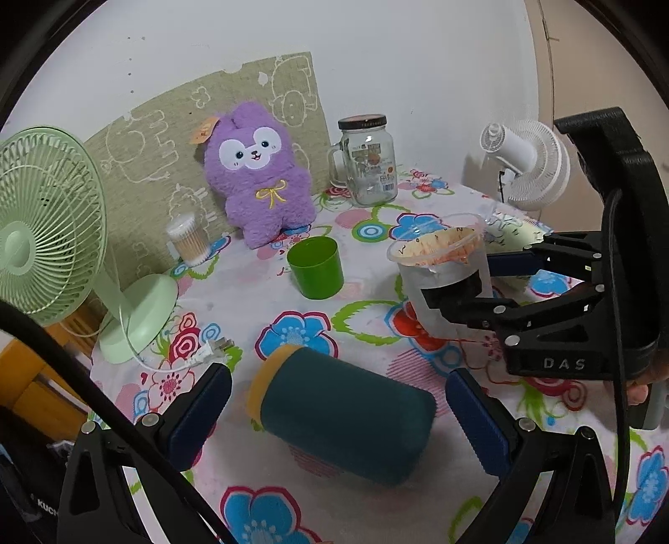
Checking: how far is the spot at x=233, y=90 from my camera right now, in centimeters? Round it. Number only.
29
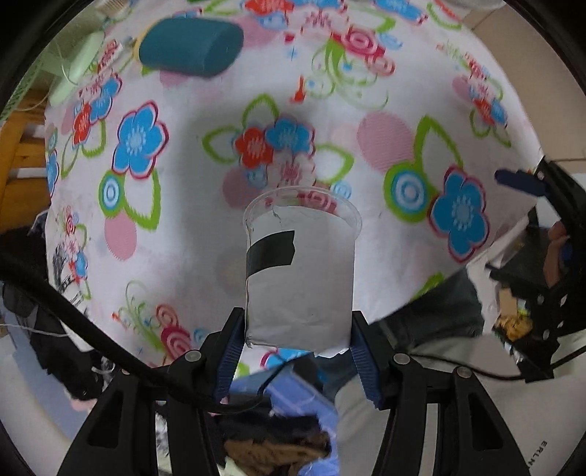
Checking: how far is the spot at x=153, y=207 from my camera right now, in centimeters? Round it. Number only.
19
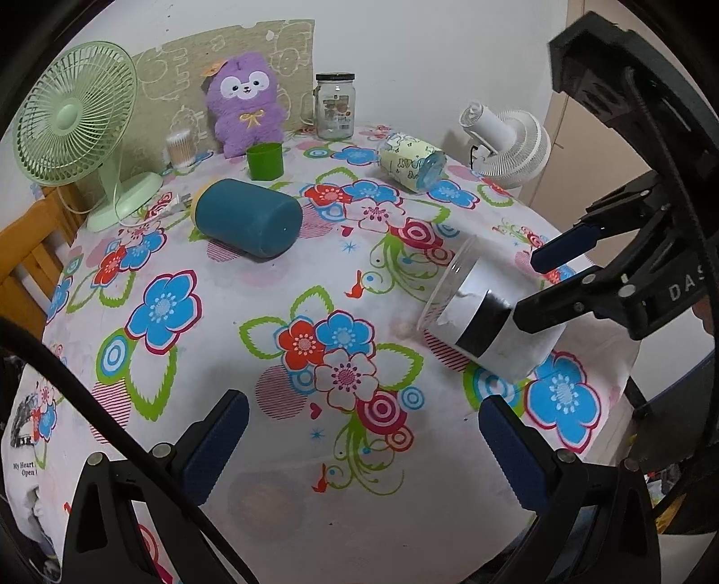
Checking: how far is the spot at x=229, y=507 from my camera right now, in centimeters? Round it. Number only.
12
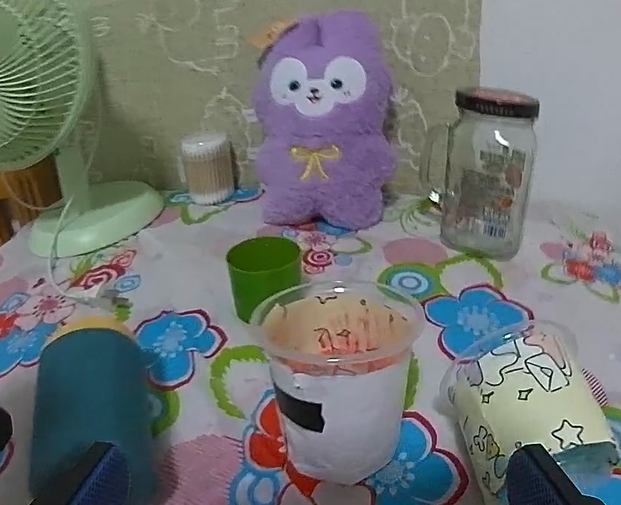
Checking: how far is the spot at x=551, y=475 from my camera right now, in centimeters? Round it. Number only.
8
